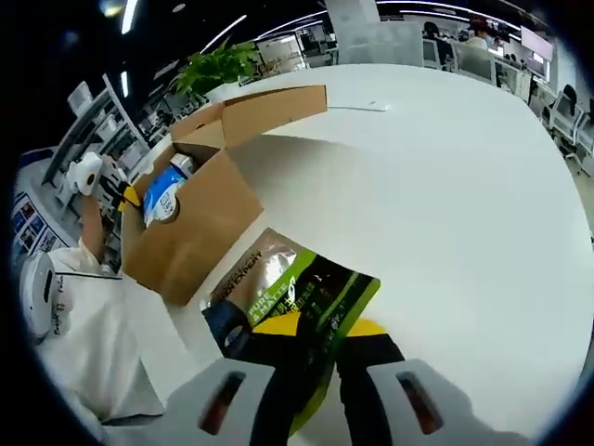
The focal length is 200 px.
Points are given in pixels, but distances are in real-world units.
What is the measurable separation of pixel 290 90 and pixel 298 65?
5426 mm

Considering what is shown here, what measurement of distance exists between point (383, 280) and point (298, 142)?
0.828 feet

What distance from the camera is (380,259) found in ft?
0.504

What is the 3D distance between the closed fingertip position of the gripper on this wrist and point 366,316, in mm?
31

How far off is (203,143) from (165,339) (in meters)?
0.246

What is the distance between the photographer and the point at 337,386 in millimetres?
103

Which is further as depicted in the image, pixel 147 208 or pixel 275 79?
pixel 275 79

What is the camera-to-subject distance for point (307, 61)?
364.9 cm

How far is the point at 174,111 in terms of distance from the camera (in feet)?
11.756

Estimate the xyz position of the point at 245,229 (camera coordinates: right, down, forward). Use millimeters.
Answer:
(-77, 3, 214)

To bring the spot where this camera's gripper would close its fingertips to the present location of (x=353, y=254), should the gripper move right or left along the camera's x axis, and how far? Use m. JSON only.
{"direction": "right", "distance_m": 0.023}

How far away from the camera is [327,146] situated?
0.886 feet

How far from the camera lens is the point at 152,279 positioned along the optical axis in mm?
136

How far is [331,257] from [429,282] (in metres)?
0.086

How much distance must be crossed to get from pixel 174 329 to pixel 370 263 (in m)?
0.229

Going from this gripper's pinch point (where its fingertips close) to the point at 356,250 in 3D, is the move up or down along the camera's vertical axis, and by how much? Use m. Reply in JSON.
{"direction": "up", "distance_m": 0.035}

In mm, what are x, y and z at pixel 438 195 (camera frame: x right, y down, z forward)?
(130, -32, 171)

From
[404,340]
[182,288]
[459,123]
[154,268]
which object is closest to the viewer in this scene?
[404,340]

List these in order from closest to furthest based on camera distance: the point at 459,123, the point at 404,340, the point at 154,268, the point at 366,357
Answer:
1. the point at 366,357
2. the point at 404,340
3. the point at 154,268
4. the point at 459,123

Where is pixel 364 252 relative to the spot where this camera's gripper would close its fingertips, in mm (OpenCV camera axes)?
(32, -34, 34)

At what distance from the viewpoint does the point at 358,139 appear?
0.261 meters

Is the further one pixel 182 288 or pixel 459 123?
pixel 459 123

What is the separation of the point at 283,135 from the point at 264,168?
10.1 cm

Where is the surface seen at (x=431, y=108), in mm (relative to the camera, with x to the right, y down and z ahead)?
(233, -234, 280)

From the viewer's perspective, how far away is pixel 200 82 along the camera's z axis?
0.512m

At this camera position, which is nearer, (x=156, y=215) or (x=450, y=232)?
(x=450, y=232)

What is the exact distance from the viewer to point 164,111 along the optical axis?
3.397 meters
